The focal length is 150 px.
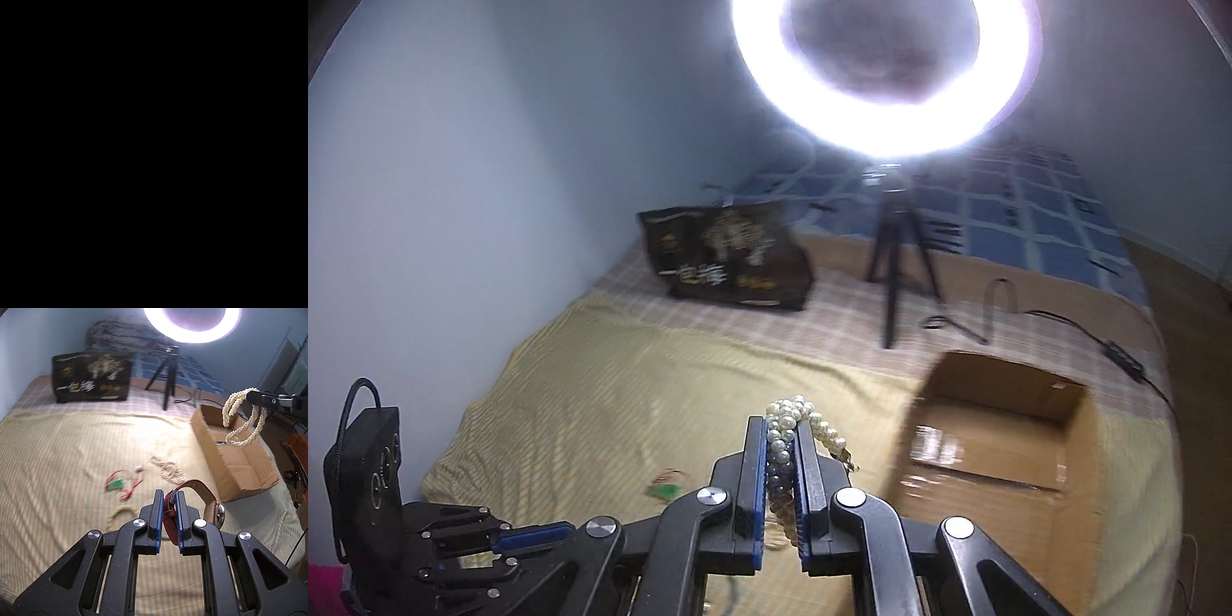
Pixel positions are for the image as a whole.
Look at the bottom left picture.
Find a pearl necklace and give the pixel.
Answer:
[251, 421]

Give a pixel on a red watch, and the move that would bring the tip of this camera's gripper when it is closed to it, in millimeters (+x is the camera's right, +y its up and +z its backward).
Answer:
(192, 497), offset (61, -37, -136)

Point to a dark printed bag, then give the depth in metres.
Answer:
(91, 376), 0.324 metres

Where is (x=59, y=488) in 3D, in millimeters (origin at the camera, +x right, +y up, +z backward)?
(-168, -48, -216)

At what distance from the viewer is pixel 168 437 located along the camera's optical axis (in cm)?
34.9

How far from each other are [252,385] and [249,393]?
221.4cm

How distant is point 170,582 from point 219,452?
9.84 inches

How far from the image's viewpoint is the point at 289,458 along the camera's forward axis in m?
1.145

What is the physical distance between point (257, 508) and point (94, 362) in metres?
0.553

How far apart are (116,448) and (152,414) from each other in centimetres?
15.2

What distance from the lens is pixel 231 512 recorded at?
0.858 feet

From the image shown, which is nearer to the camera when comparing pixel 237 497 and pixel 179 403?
pixel 237 497

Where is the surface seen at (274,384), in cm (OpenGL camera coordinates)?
(185.6, 122.7, -146.5)

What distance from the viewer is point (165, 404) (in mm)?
429

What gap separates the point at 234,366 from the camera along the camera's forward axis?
1379mm

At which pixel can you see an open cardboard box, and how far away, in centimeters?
[242,460], 35.9 centimeters

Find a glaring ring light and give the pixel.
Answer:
(192, 329)

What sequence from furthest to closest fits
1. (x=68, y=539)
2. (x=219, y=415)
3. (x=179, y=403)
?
1. (x=179, y=403)
2. (x=219, y=415)
3. (x=68, y=539)

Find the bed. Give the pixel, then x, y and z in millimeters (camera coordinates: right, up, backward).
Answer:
[49, 455], at (-217, 12, -245)

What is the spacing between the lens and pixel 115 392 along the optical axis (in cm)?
37.6

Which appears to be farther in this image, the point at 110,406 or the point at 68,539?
the point at 110,406

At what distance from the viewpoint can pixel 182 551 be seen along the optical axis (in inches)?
2.67

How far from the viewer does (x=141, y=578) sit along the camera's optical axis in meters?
0.167
